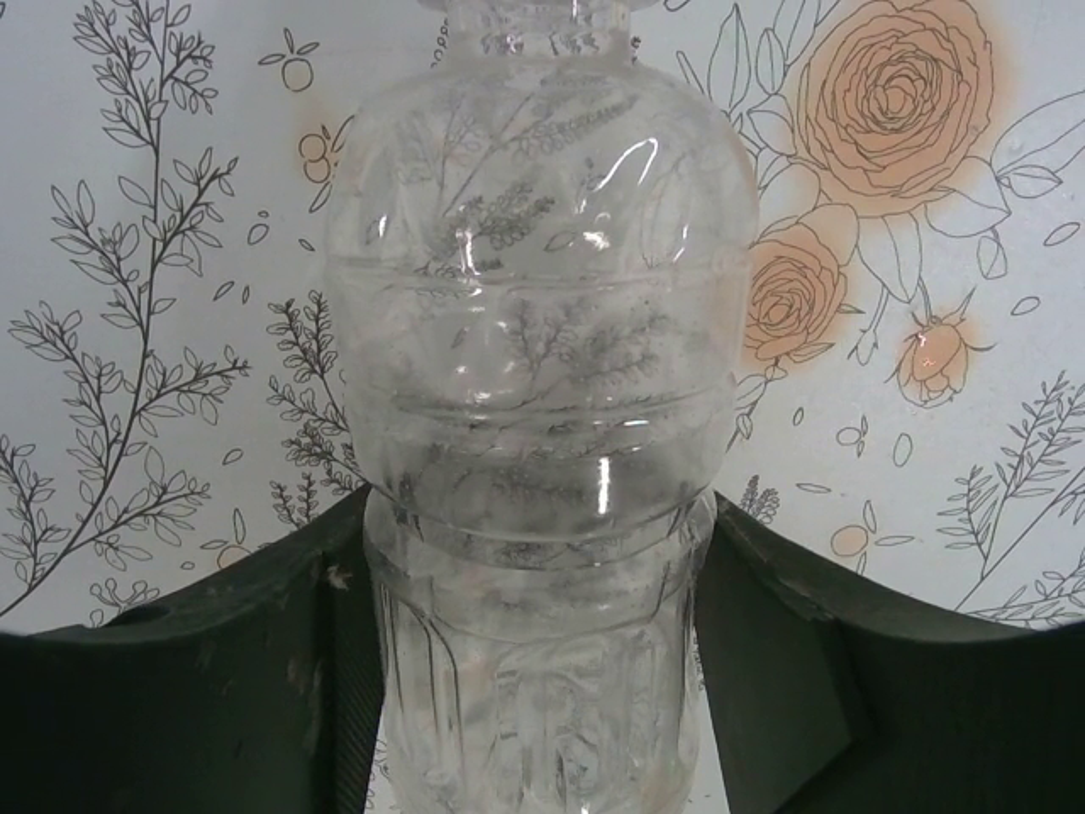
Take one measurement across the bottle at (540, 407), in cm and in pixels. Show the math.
Actual span ≈ 8.3 cm
Endpoints: (348, 407), (728, 407)
Apparent span = 728 − 348 = 380 px
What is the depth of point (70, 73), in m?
0.121
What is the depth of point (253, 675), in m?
0.075
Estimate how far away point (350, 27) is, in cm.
12.0
